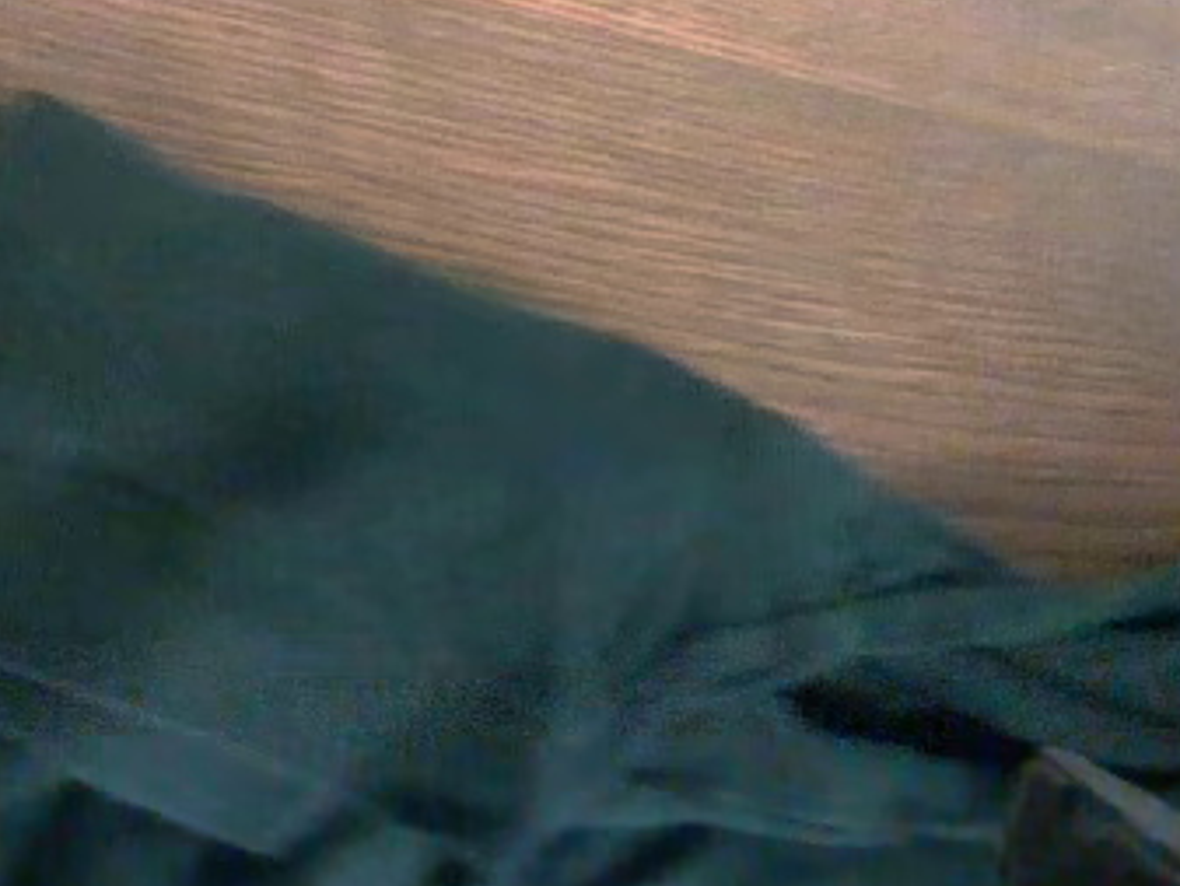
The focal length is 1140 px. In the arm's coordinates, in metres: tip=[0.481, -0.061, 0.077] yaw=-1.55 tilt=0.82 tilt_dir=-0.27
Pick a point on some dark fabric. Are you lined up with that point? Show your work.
Dark fabric: pixel (477, 712)
Spot straight below the gripper: (330, 803)
Offset right in the picture ~ 0.023 m
Offset up in the picture ~ 0.015 m
Picture right, in the arm's axes = (cos(yaw), sin(yaw)) = (cos(-1.55), sin(-1.55)) = (0.021, -1.000)
Picture up, in the arm's axes = (-sin(yaw), cos(yaw)) = (1.000, 0.021)
Move = offset right * picture right + offset up * picture up = 0.023 * (0.021, -1.000) + 0.015 * (1.000, 0.021) = (0.015, -0.023) m
Goal = tip + move = (0.481, -0.061) + (0.015, -0.023) = (0.496, -0.084) m
Length of the move = sqrt(0.015**2 + (-0.023)**2) = 0.027 m
Lined up (within 0.02 m)? 0.027 >= 0.02, so no
